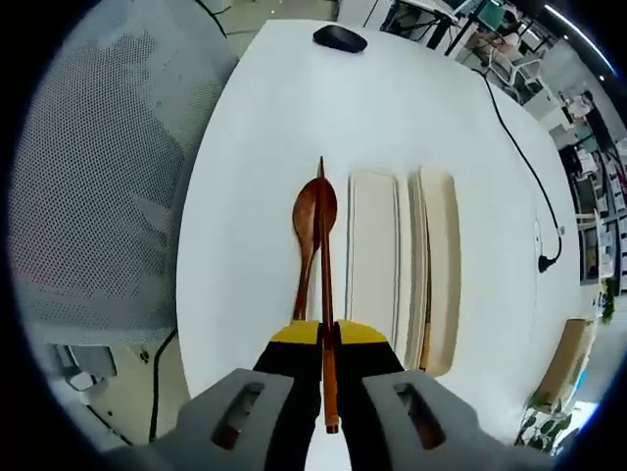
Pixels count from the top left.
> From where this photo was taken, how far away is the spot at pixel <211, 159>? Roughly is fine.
204 mm
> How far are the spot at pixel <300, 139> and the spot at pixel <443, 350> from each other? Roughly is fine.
291 mm
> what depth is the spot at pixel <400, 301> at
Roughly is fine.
197 mm
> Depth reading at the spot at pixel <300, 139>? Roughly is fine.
221 mm
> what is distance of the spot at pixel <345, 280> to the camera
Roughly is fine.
196 mm
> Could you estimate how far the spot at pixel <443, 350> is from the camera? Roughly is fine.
175 mm
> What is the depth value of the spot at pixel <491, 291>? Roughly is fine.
216 mm
